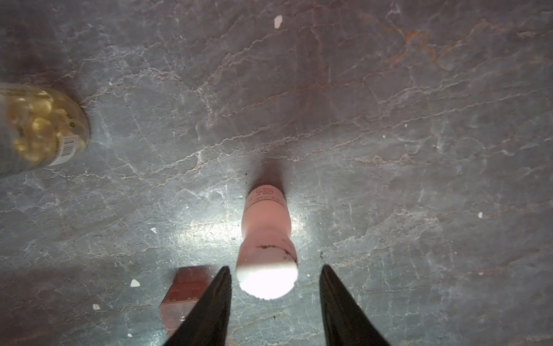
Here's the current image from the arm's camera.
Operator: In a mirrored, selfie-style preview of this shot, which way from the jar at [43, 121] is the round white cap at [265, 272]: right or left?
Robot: Left.
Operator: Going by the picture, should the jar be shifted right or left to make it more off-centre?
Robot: Left.
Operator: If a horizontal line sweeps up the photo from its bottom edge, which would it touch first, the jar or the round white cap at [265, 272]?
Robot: The round white cap.
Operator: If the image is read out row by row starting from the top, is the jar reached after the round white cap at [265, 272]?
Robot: No.
